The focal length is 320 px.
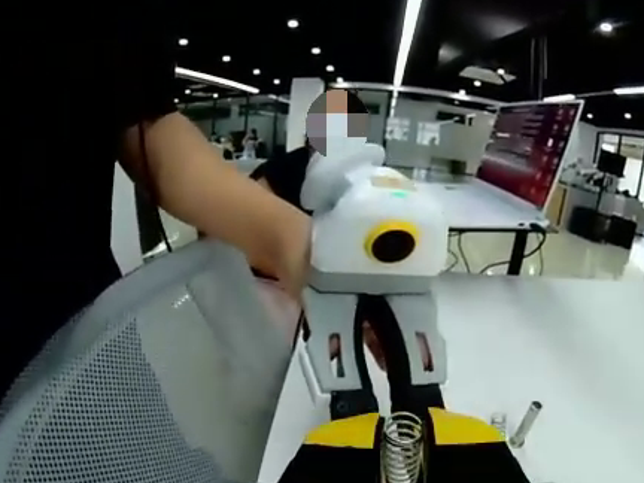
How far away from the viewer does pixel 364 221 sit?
0.151 metres

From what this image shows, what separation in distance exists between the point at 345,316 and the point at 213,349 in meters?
0.174

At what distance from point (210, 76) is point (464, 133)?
192.15 inches

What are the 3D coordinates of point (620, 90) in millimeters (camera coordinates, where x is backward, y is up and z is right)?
(-2746, 2577, 4238)

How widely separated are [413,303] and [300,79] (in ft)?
19.804

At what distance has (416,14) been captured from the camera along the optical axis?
2.959 meters

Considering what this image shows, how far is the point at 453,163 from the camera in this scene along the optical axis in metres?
5.300

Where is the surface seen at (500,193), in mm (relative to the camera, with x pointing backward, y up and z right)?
(-619, 118, 388)

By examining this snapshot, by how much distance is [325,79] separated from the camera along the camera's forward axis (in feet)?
18.303

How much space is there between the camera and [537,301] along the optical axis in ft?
1.608

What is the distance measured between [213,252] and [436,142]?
18.767ft

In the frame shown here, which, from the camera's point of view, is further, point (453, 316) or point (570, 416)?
point (453, 316)

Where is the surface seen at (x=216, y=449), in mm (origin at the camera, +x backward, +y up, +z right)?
(-228, -177, -105)

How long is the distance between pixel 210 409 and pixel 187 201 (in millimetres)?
190

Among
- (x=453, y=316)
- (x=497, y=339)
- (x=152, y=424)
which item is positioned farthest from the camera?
(x=453, y=316)

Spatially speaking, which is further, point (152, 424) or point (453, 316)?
point (453, 316)

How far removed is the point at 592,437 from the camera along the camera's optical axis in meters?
0.191

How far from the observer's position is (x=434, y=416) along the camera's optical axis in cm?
9.0

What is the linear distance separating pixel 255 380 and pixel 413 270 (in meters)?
0.237

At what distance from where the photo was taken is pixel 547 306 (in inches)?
18.53

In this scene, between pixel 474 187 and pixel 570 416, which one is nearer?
pixel 570 416

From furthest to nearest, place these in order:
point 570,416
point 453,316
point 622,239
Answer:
point 622,239 > point 453,316 > point 570,416

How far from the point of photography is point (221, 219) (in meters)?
0.272
